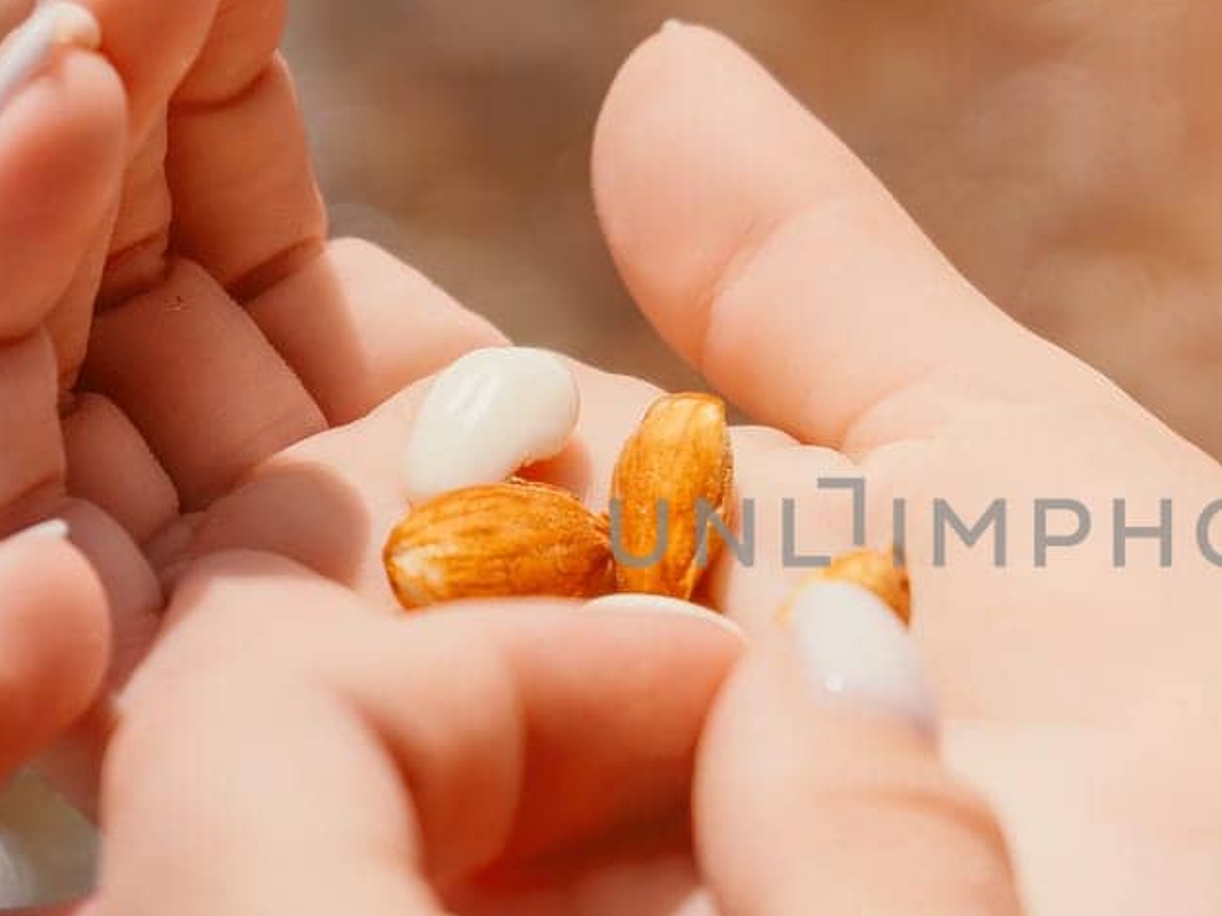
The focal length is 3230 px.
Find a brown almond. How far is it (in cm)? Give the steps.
Position in the image: (498, 547)
Endpoints: (382, 552), (607, 539)
Span in the image = √((607 − 382)² + (552 − 539)²) = 225 px
True span ≈ 2.1 cm
Depth = focal length × true span ÷ span in the image = 3230 × 2.1 ÷ 225 = 30.1 cm
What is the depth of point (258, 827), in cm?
22.6
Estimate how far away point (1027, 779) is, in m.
0.301
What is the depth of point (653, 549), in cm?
31.8
